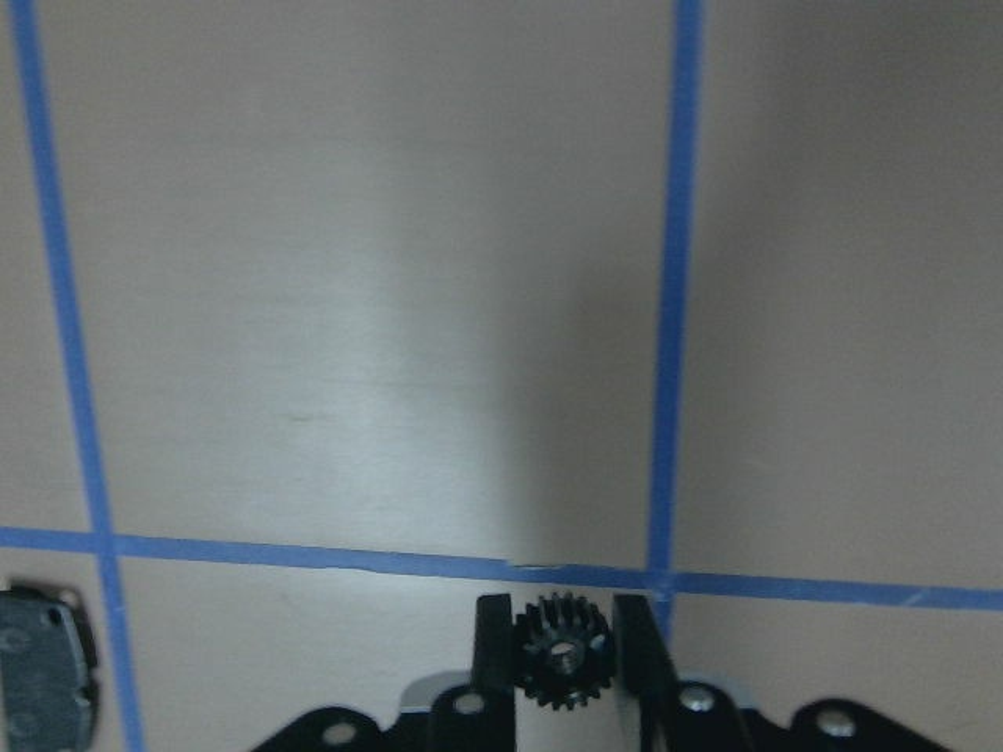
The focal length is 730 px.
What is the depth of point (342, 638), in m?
0.33
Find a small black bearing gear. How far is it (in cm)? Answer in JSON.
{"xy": [561, 633], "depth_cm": 14.1}
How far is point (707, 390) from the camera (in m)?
0.28
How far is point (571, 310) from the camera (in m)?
0.28
